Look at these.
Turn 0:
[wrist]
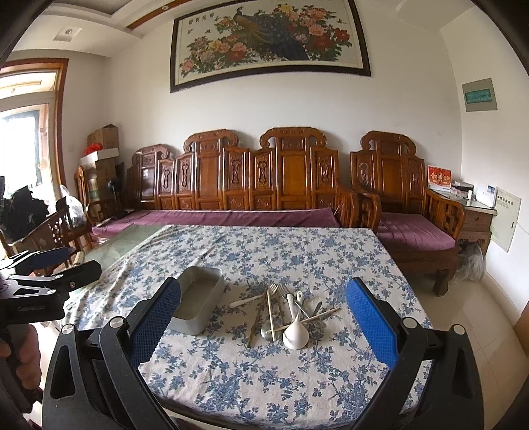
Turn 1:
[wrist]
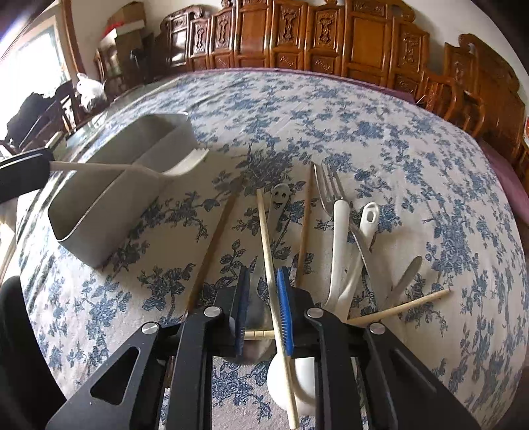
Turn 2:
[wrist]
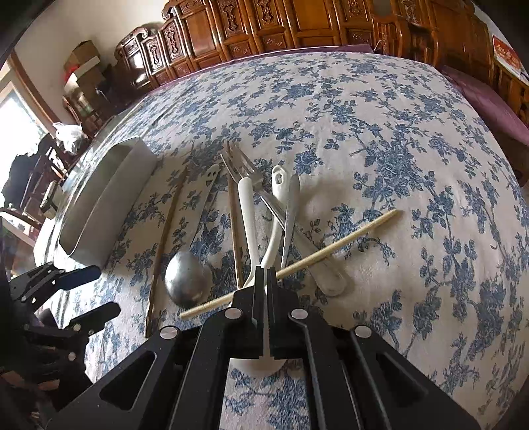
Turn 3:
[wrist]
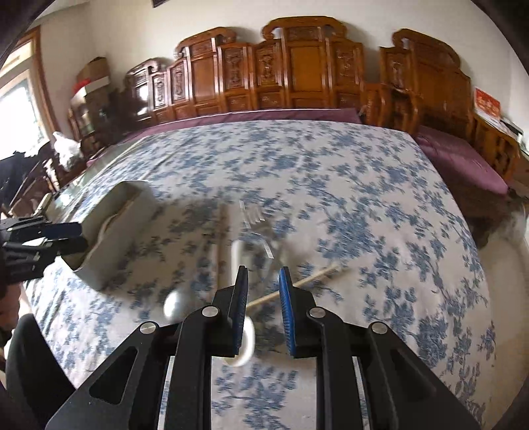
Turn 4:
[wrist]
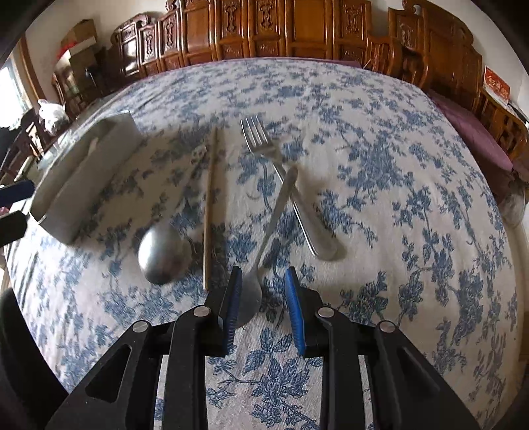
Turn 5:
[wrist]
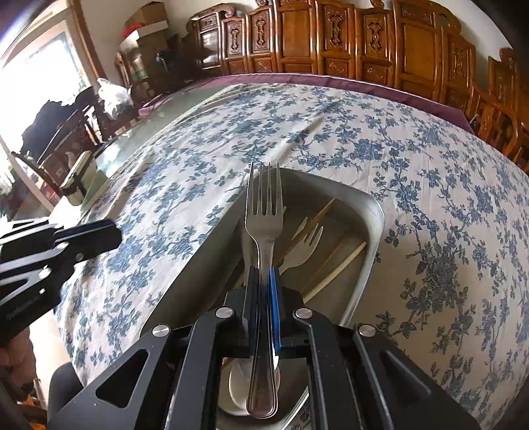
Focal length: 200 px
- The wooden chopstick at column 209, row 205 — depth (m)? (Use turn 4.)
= 0.17
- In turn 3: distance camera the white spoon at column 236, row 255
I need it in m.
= 0.25
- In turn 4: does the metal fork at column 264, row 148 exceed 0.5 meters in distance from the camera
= no
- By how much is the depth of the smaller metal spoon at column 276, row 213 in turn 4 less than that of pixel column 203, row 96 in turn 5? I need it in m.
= 0.41
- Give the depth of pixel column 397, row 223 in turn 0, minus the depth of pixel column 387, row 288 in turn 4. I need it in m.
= 1.01
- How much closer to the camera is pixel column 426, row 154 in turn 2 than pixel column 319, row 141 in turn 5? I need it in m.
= 0.14
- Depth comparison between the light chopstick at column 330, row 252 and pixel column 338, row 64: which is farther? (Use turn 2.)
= pixel column 338, row 64
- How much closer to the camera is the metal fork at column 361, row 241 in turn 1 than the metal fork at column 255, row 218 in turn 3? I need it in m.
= 0.14
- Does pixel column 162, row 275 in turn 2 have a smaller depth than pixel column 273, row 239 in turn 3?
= yes
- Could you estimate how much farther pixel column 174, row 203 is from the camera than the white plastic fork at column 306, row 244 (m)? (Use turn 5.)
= 0.08
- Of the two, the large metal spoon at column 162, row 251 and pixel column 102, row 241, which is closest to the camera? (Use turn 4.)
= large metal spoon at column 162, row 251
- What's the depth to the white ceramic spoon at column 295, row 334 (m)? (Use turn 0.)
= 0.37
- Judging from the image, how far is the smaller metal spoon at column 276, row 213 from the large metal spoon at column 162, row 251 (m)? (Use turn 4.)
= 0.10
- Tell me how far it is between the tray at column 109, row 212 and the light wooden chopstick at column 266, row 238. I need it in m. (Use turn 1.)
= 0.15
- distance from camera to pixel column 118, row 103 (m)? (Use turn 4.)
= 0.45
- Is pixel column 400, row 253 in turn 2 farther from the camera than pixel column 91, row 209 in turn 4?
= no
